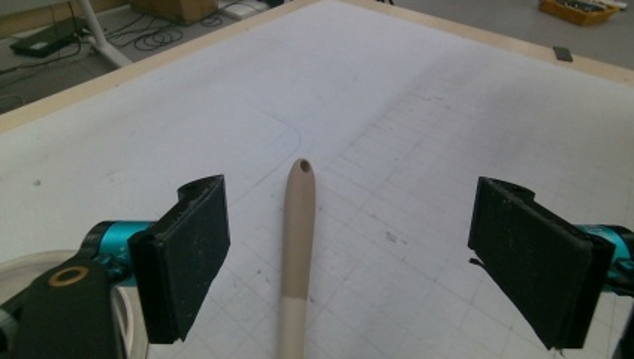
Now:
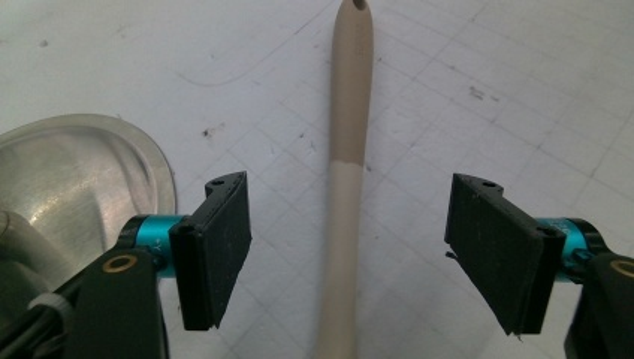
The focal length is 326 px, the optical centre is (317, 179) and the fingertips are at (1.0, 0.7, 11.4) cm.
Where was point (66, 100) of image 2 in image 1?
[51, 237]
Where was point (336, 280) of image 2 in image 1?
out of view
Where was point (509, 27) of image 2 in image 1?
[412, 186]
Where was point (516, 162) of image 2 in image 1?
[420, 293]
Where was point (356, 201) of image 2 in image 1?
[302, 328]
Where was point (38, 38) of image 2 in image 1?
[32, 177]
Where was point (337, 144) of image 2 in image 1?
[287, 280]
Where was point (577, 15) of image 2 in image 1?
[456, 179]
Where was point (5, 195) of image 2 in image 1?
out of view
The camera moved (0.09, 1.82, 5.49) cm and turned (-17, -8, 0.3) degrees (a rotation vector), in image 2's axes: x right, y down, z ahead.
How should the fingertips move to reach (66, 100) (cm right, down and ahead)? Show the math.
In image 1: (51, 237)
Lens distortion: small
With the camera's turn undone = (51, 237) rotated by (17, 8, -0.3) degrees = (121, 140)
Shift in x = 121 - 66 = 55 px
Pixels from centre = 121 - 317 = -196 px
Depth = (focal length × move right - pixels from centre × move ahead) / shift = (326 × 0.09 - (-196) × 5.49) / 55 = (29.34 - (-1076.04)) / 55 = 1105.38 / 55 = 20.1 cm
Right of the camera = (x - centre x) × depth / focal length = (66 - 317) × 20.1 / 326 = -15.5 cm
Down from the camera = (y - centre y) × depth / focal length = (100 - 179) × 20.1 / 326 = -4.9 cm
Offset = (right, down, depth) - fingertips = (-15.5, -4.9, 20.1) - (1.0, 0.7, 11.4) = (-16.5, -5.6, 8.7) cm
Between the fingers? no
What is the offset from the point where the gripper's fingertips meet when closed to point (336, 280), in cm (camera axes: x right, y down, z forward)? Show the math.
In image 1: out of view, so can't triangulate
Depth by eye ≈ 13.5 cm
Right of the camera = (x - centre x) × depth / focal length = (336 - 317) × 13.5 / 326 = 0.8 cm
Down from the camera = (y - centre y) × depth / focal length = (280 - 179) × 13.5 / 326 = 4.2 cm
Offset = (right, down, depth) - fingertips = (0.8, 4.2, 13.5) - (1.0, 0.7, 11.4) = (-0.2, 3.5, 2.1) cm
Between the fingers? no
